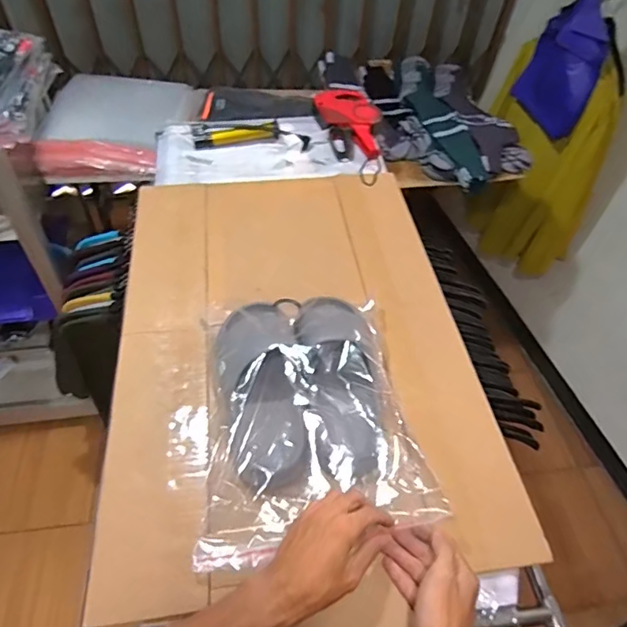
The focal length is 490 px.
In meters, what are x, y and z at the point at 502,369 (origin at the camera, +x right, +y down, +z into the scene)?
(0.410, 0.123, 1.067)

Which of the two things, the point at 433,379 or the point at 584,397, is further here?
the point at 584,397

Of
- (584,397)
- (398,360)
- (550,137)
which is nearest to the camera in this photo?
(398,360)

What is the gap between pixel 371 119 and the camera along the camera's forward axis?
1085 mm

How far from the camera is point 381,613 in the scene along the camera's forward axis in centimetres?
51.3

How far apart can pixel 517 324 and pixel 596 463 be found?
55.2 centimetres

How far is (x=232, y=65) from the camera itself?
2057mm

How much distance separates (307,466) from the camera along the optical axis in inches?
22.70

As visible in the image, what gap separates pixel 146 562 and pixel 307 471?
0.655 feet

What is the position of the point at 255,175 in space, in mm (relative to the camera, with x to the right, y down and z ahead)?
(-120, -286, 1021)

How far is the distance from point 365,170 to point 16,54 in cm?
75.7

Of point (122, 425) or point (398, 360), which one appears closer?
point (122, 425)

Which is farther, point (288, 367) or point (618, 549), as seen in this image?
point (618, 549)

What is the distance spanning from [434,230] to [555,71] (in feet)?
2.746

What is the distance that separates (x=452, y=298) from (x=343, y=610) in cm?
80.3

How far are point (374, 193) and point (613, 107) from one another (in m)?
0.863

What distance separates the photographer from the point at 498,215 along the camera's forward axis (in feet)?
5.901

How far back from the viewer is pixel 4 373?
158.6 centimetres

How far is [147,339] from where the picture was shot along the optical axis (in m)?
0.731

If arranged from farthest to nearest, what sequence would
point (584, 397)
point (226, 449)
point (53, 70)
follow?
point (584, 397) > point (53, 70) > point (226, 449)

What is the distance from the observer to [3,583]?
1383 mm

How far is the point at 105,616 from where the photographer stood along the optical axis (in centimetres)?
49.7

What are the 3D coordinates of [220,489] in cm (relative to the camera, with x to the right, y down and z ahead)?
(-10.7, 20.3, 56.1)
